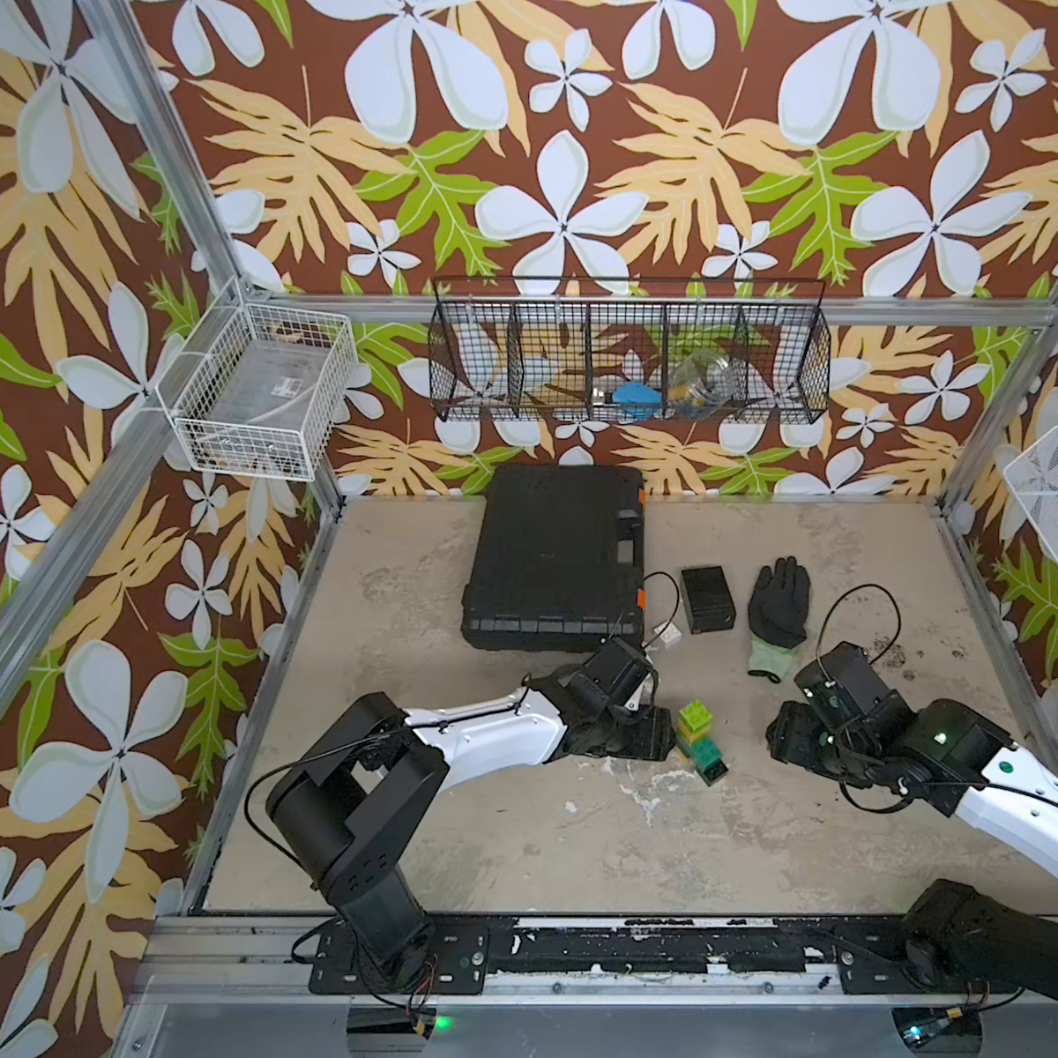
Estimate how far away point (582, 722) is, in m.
0.657
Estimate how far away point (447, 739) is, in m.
0.514
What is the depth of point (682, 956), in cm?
76.5
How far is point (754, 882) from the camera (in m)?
0.813
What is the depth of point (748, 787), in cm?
88.9
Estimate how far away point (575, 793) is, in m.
0.887
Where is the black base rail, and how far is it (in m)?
(376, 956), 0.622 m
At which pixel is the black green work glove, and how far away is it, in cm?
(778, 607), 105.9 cm
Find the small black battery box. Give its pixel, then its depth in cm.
(711, 608), 101.3 cm
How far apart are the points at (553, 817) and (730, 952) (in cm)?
26.8
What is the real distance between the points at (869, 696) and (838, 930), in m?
0.375
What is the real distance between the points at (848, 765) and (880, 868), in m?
0.304
